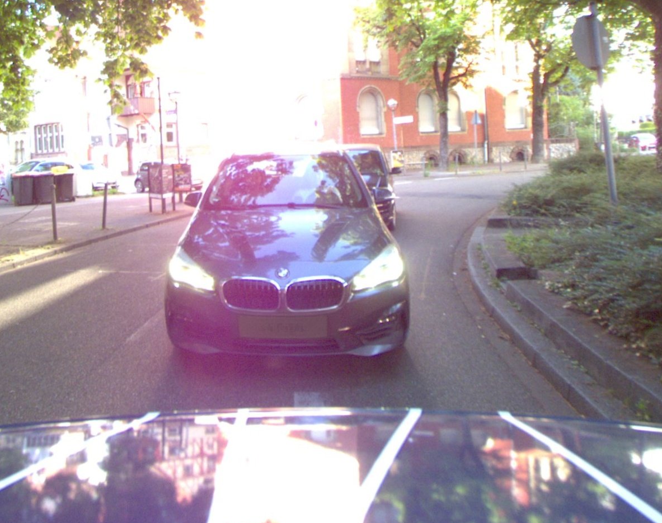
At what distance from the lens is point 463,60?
25486 millimetres

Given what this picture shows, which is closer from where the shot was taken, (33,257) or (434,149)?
(33,257)

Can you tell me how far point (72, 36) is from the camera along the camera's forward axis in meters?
10.4

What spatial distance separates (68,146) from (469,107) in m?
31.6

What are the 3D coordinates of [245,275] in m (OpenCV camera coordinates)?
(-0.61, 0.10, 3.59)

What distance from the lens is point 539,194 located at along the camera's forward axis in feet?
34.3

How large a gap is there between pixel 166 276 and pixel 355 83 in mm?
24750

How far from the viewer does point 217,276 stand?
138 inches

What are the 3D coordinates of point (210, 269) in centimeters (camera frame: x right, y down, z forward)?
(-87, 6, 362)

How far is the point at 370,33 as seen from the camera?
23455 mm

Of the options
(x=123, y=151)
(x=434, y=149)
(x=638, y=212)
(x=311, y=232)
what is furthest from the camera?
(x=123, y=151)

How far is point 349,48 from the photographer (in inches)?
1014

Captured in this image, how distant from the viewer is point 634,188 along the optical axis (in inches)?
426

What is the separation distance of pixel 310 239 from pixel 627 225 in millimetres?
3408

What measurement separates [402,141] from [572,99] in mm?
22801

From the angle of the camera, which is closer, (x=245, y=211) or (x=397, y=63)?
(x=245, y=211)

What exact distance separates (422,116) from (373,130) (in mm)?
4026

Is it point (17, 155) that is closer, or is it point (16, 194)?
point (16, 194)

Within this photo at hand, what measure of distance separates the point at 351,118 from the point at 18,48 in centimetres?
1852

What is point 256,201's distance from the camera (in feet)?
17.5

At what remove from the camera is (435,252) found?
8.35 metres

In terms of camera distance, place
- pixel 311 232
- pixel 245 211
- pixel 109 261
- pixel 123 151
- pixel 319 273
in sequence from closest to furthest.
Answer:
pixel 319 273 < pixel 311 232 < pixel 245 211 < pixel 109 261 < pixel 123 151

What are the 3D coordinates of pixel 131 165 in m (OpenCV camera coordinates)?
(-16.95, -7.86, 40.73)
